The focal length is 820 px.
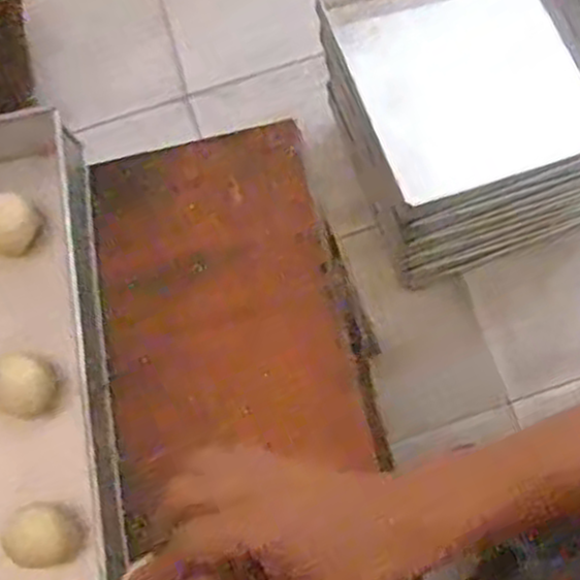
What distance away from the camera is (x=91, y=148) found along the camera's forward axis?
1677mm

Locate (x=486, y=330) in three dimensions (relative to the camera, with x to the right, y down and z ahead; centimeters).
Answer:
(36.6, 7.5, 149.2)

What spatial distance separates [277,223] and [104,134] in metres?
1.036

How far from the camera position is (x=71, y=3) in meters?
1.837

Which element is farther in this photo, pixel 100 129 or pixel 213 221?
pixel 100 129

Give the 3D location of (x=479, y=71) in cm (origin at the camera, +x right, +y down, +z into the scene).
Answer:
(31.5, -36.4, 133.0)

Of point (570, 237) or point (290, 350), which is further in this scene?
point (570, 237)

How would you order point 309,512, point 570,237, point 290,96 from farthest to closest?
1. point 290,96
2. point 570,237
3. point 309,512

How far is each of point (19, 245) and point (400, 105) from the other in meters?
0.738

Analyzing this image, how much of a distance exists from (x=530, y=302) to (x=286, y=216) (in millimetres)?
867

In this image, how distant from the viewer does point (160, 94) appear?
1730mm

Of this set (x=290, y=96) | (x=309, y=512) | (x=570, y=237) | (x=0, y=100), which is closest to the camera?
(x=309, y=512)

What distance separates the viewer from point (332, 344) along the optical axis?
2.522 feet

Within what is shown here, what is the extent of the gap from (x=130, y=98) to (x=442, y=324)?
81.1 centimetres

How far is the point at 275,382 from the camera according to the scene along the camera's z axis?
760 millimetres

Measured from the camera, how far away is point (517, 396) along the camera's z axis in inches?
58.65

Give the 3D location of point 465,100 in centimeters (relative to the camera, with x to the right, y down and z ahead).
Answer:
(28.9, -31.1, 131.4)

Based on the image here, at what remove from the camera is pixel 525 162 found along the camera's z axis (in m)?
1.232

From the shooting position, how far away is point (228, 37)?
1.863 m

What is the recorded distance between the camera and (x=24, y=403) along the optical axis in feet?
2.231

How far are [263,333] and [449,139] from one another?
0.666m

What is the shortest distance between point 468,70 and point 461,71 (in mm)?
11

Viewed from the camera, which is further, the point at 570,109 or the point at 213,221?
the point at 570,109
